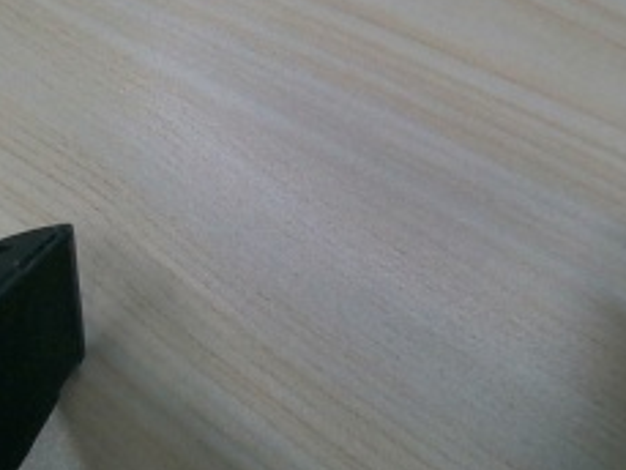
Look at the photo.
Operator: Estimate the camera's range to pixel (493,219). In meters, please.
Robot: 0.108 meters, roughly.
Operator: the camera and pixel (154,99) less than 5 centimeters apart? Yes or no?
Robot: No
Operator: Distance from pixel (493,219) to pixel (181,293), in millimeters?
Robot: Around 57 millimeters.
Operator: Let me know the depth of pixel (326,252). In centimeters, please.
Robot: 10.5 centimeters, roughly.
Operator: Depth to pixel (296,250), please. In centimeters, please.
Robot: It's 10.5 centimeters away.
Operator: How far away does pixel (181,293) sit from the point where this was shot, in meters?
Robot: 0.102 meters from the camera.
